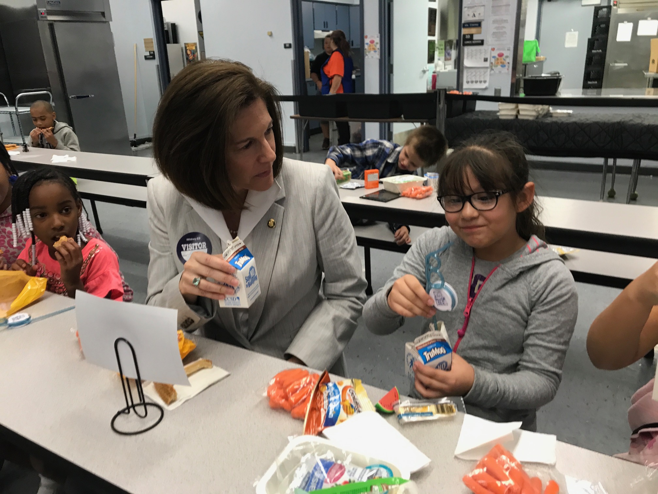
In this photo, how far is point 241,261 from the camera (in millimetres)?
925

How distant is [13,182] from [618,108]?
6.09m

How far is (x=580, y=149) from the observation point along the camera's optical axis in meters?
4.46

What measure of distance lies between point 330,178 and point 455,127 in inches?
150

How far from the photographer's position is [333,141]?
24.8 ft

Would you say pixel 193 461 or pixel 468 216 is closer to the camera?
pixel 193 461

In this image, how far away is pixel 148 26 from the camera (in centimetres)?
830

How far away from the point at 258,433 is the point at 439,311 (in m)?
0.58

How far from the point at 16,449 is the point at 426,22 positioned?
297 inches

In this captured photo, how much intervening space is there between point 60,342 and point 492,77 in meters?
6.24

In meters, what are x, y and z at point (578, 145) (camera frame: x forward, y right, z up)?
(4.46, 2.31, 0.94)

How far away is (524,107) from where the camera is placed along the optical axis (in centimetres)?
474

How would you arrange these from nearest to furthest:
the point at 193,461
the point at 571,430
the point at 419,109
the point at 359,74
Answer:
the point at 193,461 < the point at 571,430 < the point at 419,109 < the point at 359,74

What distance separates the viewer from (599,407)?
1976 mm

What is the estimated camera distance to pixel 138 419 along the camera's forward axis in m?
0.89

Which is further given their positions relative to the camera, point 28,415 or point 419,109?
point 419,109

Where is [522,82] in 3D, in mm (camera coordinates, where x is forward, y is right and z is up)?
(5656, 2274, 1929)

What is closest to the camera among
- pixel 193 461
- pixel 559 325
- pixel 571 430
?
pixel 193 461

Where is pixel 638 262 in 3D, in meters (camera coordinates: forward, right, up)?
(2.14, 1.37, -0.07)

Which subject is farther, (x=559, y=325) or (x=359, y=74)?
(x=359, y=74)

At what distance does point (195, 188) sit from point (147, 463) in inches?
23.9

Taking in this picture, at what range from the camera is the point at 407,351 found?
938 mm

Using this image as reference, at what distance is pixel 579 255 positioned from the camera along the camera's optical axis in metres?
2.21
